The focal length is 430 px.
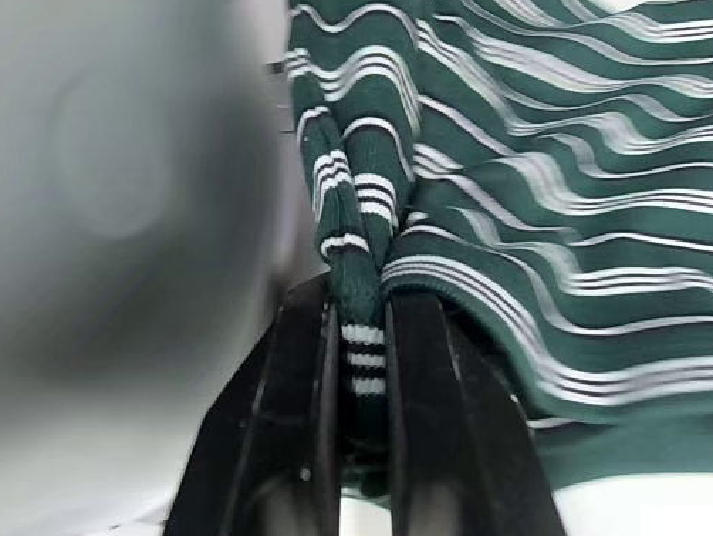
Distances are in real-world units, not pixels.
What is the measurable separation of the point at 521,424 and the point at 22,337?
14.0cm

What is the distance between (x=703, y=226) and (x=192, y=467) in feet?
0.47

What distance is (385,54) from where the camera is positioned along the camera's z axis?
0.386 ft

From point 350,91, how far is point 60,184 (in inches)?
4.02

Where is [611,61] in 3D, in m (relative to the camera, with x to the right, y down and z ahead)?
(0.103, -0.083, 0.178)

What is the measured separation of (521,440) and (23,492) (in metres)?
0.15

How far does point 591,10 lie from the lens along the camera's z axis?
18.8cm

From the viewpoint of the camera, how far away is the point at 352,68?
11.7 centimetres

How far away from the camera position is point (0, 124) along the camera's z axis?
0.13 meters

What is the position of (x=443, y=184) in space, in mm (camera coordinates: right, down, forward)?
(23, -22, 114)

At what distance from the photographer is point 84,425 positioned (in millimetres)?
140

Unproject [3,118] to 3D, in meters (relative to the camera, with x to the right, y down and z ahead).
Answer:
(-0.112, -0.047, 0.135)

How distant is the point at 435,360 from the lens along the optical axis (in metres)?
0.06

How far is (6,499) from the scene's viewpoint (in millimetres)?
122

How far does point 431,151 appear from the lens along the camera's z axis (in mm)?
123

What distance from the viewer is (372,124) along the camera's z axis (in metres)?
0.10

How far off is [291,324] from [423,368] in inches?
0.87
